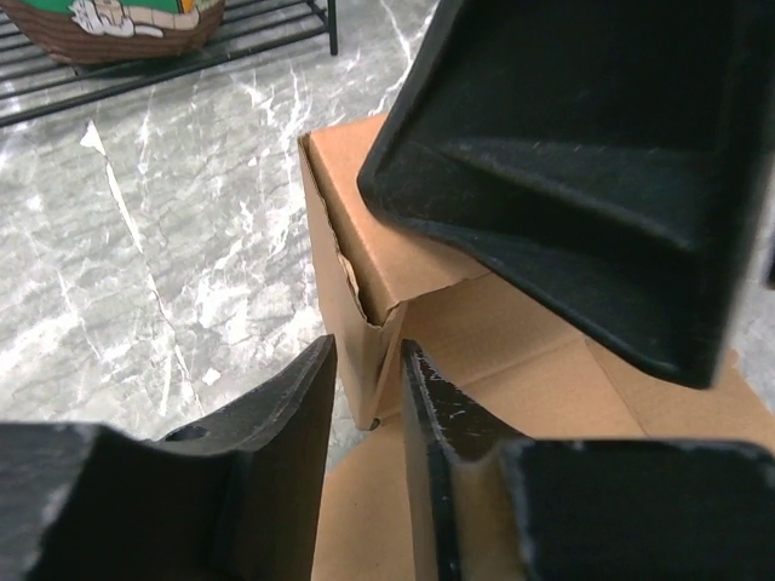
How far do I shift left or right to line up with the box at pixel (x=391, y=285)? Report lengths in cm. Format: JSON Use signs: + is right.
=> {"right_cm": 0.7}
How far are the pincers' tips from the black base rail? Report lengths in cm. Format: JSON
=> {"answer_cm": 26.6}
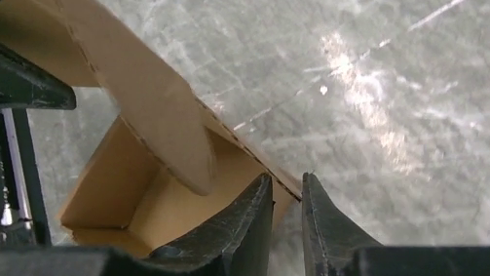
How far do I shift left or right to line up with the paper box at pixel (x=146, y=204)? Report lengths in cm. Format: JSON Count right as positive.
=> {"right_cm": -11.0}
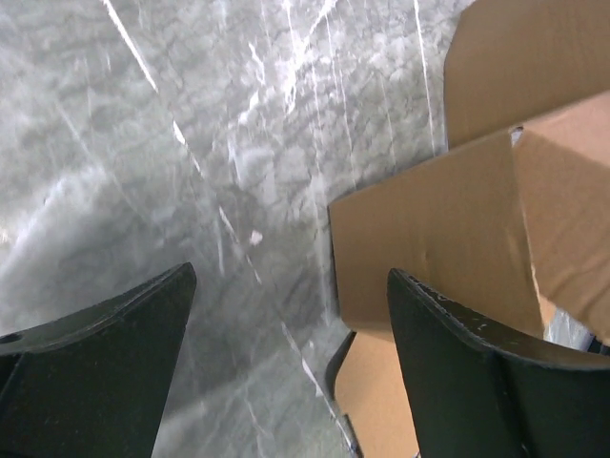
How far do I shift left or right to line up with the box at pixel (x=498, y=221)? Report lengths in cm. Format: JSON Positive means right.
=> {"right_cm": 6.6}
